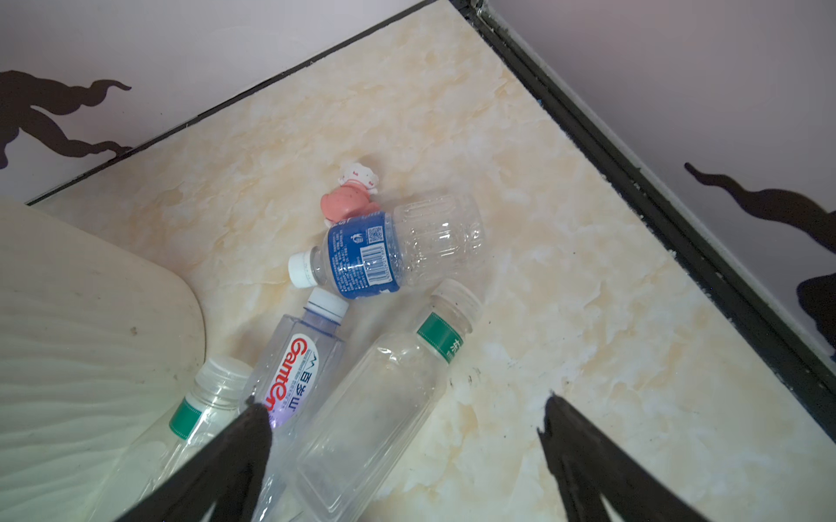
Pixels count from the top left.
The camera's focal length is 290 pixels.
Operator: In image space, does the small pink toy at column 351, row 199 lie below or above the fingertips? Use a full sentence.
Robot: The small pink toy at column 351, row 199 appears above the fingertips in the image.
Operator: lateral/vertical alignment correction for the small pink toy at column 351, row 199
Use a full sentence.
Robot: Depth aside, aligning with the small pink toy at column 351, row 199 needs a move of 56 millimeters to the left and 6 millimeters up.
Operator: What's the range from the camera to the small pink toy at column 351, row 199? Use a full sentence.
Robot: Judging by eye, the small pink toy at column 351, row 199 is 276 millimeters from the camera.
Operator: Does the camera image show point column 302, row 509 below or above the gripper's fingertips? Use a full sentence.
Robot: In the camera image, point column 302, row 509 is below the gripper's fingertips.
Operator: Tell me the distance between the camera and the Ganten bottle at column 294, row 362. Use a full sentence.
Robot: The range from the camera to the Ganten bottle at column 294, row 362 is 215 millimeters.
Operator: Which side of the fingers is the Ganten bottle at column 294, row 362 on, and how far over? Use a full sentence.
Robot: Relative to the jaws, the side-to-side position of the Ganten bottle at column 294, row 362 is 85 millimeters to the left.
